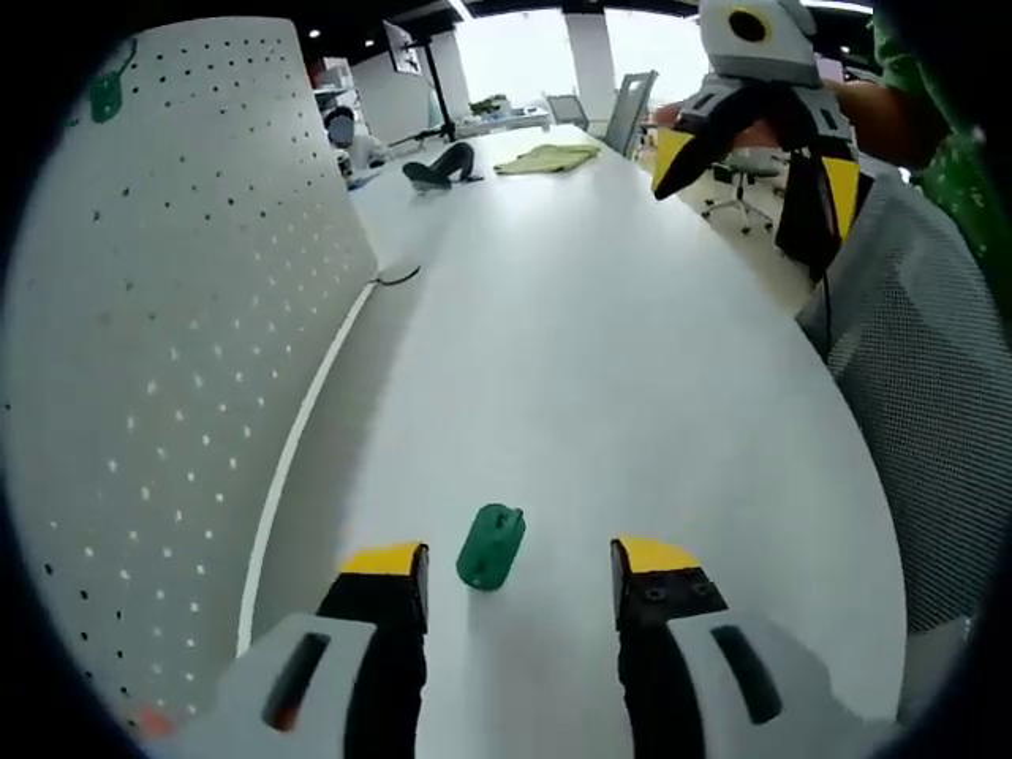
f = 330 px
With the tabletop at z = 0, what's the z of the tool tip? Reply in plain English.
The drop is 41 mm.
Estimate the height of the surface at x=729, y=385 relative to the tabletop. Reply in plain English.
Its height is 0 mm.
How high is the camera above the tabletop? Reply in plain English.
It's 166 mm up.
